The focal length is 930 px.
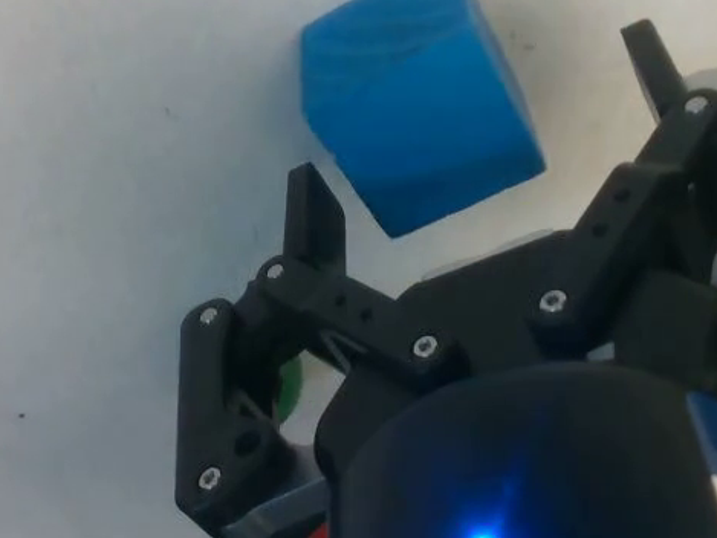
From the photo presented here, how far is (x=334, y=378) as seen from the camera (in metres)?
0.366

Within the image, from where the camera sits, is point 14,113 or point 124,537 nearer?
point 14,113

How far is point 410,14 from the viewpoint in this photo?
0.238m

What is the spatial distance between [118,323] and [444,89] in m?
0.171

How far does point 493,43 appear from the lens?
0.819 ft

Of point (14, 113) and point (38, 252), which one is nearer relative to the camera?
point (14, 113)

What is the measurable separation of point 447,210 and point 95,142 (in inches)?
4.63

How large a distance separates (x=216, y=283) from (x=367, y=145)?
0.115 m

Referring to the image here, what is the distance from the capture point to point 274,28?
0.890ft

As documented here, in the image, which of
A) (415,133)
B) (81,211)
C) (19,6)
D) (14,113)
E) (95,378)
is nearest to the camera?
(415,133)

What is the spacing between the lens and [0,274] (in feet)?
1.066

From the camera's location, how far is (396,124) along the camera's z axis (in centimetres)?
23.3

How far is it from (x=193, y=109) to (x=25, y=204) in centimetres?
6.8

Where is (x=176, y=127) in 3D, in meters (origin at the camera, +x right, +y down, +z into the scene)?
(-0.057, -0.044, 0.291)

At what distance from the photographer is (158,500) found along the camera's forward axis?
16.19 inches

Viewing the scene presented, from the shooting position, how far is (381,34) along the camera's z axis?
9.44 inches

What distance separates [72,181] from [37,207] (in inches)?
0.64

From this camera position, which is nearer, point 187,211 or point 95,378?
point 187,211

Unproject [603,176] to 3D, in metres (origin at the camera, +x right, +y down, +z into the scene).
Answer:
(0.082, -0.031, 0.311)

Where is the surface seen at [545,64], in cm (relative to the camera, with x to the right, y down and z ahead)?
(5.7, -6.3, 28.4)

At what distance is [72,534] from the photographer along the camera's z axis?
42.3cm

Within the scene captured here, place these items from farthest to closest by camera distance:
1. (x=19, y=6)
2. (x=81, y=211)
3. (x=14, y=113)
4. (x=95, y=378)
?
(x=95, y=378) → (x=81, y=211) → (x=14, y=113) → (x=19, y=6)

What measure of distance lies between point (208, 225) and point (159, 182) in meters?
0.023
